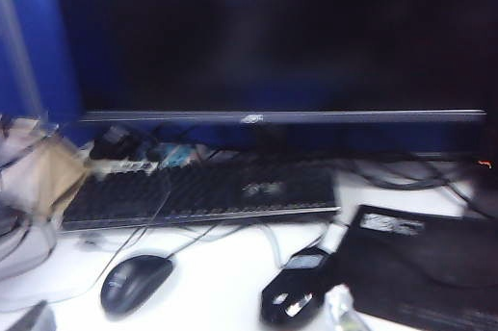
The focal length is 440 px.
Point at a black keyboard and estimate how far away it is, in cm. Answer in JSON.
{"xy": [223, 190], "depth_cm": 68.2}
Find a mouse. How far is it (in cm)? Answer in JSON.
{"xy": [136, 277], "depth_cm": 53.5}
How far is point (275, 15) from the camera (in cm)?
59.2
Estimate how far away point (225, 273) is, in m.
0.567
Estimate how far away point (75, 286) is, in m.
0.581
